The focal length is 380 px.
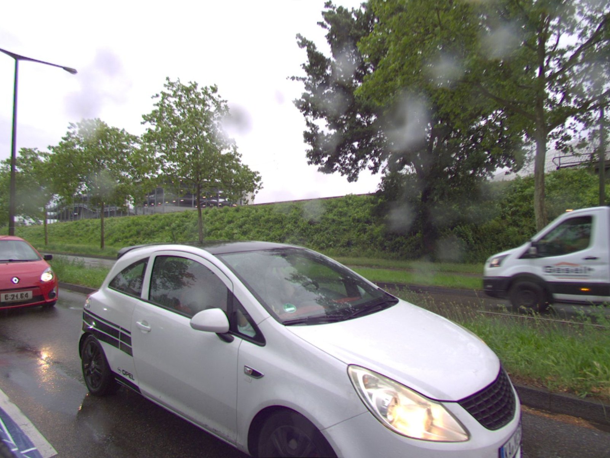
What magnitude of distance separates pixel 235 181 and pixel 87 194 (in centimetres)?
2251

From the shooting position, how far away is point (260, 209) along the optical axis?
45.8 metres

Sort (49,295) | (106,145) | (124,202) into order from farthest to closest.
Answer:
(124,202) → (106,145) → (49,295)

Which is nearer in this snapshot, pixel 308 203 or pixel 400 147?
pixel 400 147

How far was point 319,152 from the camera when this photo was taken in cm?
2458

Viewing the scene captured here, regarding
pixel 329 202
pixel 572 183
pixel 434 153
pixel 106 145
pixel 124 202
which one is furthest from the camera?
pixel 329 202

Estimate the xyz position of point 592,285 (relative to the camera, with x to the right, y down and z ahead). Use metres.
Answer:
(5.60, 1.06, 7.51)

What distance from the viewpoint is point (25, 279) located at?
280 inches

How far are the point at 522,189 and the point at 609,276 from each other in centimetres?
2264

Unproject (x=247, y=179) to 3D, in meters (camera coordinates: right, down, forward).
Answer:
(-3.60, -3.04, 23.85)

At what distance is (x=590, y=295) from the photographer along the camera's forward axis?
23.9ft

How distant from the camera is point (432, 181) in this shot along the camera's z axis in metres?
21.5

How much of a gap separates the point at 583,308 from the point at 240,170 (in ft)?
59.9

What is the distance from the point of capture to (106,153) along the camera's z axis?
31447mm

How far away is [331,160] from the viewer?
26260mm

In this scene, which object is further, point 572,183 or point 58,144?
point 58,144

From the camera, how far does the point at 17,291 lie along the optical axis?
6.96m

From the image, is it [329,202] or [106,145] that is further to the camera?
[329,202]

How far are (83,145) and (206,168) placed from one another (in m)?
16.8

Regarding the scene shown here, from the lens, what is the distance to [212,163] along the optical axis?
25.0 m

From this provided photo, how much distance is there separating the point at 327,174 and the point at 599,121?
16372 millimetres

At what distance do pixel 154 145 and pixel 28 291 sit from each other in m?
16.3

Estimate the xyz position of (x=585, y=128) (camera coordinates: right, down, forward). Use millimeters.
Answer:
(10009, -3503, 13746)
